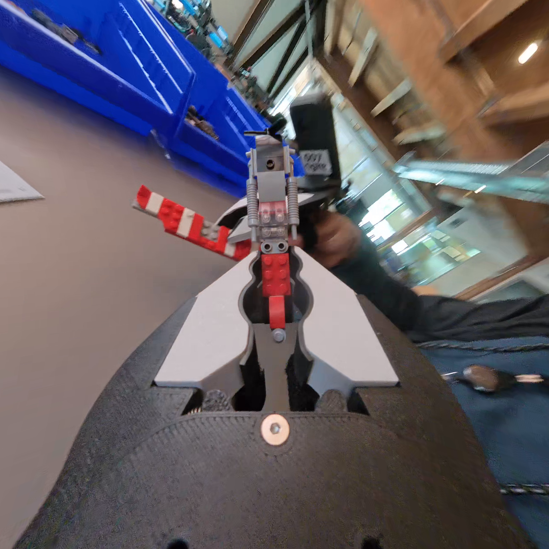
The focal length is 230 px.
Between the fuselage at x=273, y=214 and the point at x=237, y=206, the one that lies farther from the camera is the point at x=237, y=206.
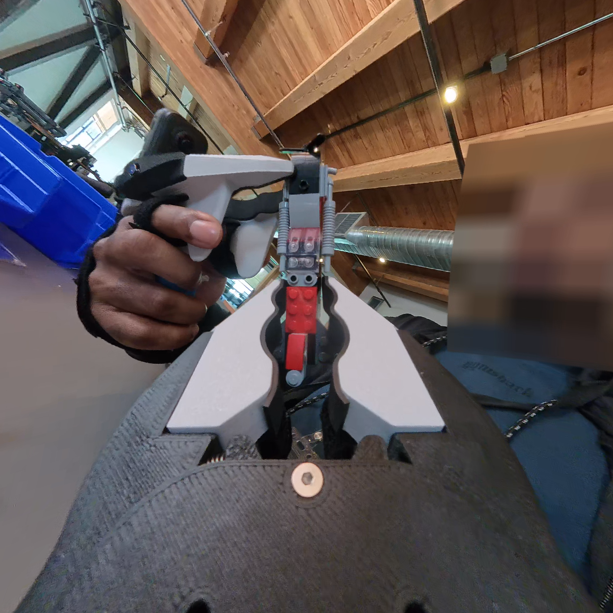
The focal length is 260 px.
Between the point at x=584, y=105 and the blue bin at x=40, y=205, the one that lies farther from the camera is the point at x=584, y=105.
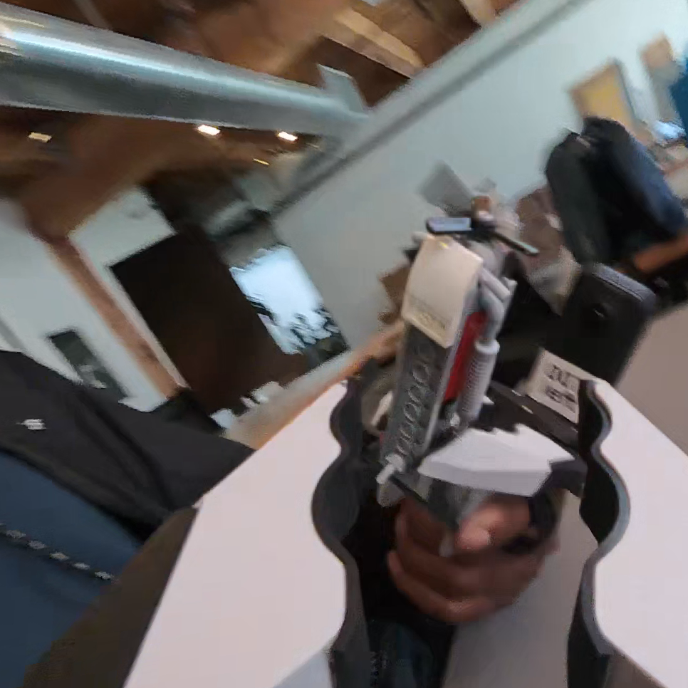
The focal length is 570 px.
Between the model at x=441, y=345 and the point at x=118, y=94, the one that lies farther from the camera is the point at x=118, y=94.
